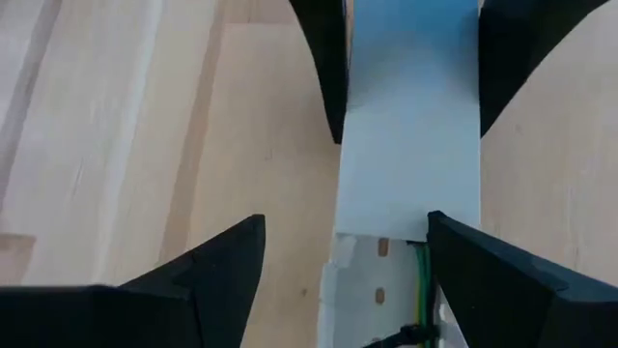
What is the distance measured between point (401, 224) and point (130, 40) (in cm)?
15.5

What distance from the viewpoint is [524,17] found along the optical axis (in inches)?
3.33

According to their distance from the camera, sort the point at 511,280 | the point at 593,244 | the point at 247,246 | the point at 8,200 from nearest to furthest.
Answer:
the point at 511,280
the point at 247,246
the point at 593,244
the point at 8,200

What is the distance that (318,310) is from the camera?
4.98 inches

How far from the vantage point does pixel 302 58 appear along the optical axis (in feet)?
0.468

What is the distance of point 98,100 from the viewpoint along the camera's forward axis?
15.1cm

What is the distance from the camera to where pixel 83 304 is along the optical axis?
0.113 ft

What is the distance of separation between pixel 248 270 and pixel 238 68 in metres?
0.098

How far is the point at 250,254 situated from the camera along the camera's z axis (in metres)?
0.088

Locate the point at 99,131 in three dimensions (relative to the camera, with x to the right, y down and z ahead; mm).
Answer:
(-101, -22, 148)

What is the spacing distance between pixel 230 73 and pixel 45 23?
0.346 ft

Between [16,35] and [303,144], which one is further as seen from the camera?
[16,35]

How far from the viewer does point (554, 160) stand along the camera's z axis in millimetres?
124

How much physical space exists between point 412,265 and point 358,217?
0.024 meters

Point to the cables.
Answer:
(419, 280)

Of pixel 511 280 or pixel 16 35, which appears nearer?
pixel 511 280

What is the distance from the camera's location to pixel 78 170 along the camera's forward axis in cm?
14.6

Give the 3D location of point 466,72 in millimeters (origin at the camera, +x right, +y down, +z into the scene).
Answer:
(53, -36, 106)
